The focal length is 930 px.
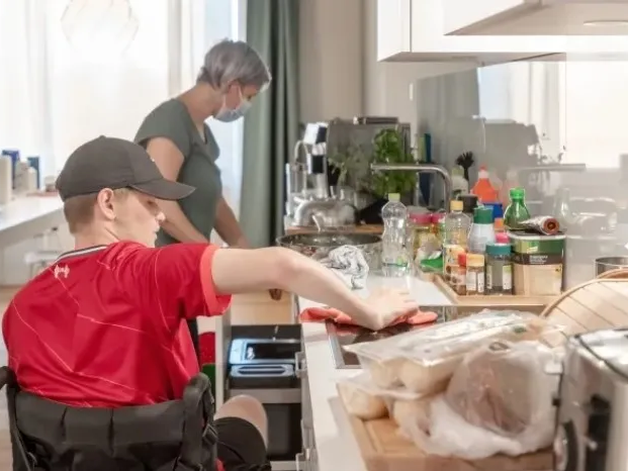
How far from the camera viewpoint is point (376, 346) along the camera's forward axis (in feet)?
4.03

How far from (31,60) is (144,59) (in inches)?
29.1

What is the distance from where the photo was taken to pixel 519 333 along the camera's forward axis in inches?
50.3

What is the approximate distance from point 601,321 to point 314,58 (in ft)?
16.4

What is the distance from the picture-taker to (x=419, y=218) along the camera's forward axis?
266cm

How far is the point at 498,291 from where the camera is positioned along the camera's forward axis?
2.13 metres

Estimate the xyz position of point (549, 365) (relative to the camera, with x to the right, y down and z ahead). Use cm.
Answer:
(27, 15, 106)

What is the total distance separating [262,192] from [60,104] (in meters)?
1.49

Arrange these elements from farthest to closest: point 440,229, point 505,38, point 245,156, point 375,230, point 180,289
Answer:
point 245,156 > point 375,230 > point 440,229 > point 505,38 > point 180,289

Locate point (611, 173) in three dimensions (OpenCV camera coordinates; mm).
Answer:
(579, -121, 1811)

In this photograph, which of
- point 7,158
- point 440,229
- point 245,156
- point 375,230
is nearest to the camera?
point 440,229

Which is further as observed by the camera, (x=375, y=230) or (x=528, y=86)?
(x=375, y=230)

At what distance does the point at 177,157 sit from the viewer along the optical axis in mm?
2892

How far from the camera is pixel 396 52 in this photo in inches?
99.6

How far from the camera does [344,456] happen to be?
1.20 m

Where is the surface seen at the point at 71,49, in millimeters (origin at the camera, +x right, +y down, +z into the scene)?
(-1610, -1238, 6165)

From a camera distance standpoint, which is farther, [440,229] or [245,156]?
[245,156]

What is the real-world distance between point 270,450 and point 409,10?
1.36 metres

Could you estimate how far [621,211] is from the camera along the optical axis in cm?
179

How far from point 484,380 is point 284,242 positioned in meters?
1.74

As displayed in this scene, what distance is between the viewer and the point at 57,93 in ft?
20.4

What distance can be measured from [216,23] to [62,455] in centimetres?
502

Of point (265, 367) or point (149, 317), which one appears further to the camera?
point (265, 367)
